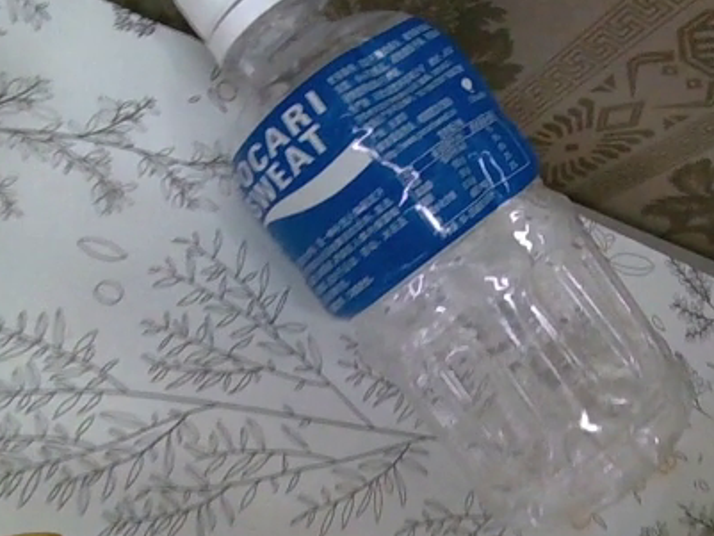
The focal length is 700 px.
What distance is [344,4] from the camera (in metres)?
0.198

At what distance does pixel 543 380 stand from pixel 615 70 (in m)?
0.098

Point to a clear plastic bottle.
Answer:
(444, 273)

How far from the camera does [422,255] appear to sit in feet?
0.497

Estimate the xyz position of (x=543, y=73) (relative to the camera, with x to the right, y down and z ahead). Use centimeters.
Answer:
(5.6, -5.8, 20.8)

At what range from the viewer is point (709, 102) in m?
0.204

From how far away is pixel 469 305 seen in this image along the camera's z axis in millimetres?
159

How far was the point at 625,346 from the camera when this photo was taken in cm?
16.0

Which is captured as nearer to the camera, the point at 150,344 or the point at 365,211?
the point at 365,211

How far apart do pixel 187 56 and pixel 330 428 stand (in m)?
0.112

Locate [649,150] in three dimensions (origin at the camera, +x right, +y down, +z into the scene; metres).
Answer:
(0.100, -0.040, 0.233)

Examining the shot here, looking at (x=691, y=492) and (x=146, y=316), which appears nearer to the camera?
(x=146, y=316)

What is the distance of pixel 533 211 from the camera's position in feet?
0.526

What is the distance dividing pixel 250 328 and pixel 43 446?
2.26 inches

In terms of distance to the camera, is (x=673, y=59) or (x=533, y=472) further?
(x=673, y=59)

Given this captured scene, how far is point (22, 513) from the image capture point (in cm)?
15.9

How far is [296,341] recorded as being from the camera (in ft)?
0.636

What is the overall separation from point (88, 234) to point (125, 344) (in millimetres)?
30
